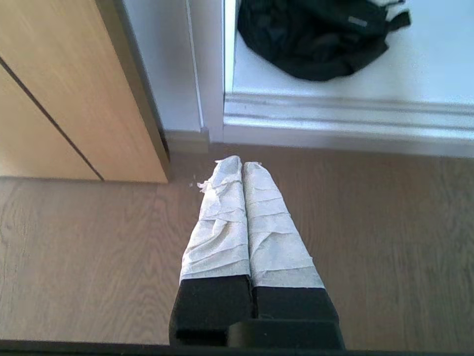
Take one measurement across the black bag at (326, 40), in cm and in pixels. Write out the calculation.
Real size ≈ 33.4 cm
Edge pixels: (244, 40), (384, 40)
Apparent size = 384 − 244 = 140 px
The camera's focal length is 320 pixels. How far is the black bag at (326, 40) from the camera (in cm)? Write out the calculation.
Distance = focal length × real size / apparent size = 320 × 33.4 / 140 = 76.3 cm
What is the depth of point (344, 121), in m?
0.75
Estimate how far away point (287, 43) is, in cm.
75.3
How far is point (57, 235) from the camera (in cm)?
72.8
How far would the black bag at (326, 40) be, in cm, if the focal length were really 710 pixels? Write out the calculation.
Distance = focal length × real size / apparent size = 710 × 33.4 / 140 = 169.4 cm
